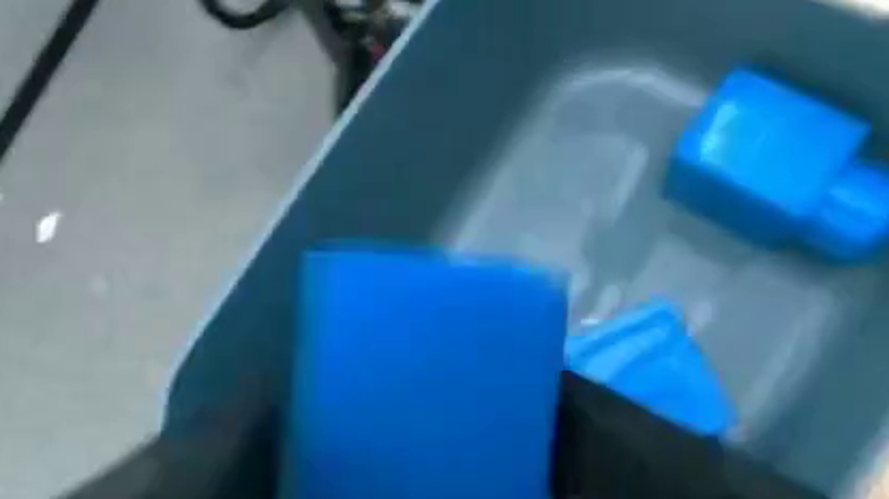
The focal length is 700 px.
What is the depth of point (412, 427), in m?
0.09
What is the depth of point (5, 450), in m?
1.18
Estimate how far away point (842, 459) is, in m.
0.15
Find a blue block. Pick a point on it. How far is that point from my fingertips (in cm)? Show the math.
Where the fingertips would meet: pixel (411, 404), depth ≈ 11.0 cm
Blue block: pixel (427, 416), depth ≈ 9.0 cm
Ahead = object depth - fingertip depth = 9.0 - 11.0 = -2.0 cm
Right of the fingertips ≈ 0.0 cm
Down from the fingertips ≈ -0.2 cm
Total distance = √(ahead² + right² + down²) = √((-2.0)² + 0.0² + (-0.2)²) = 2.0 cm
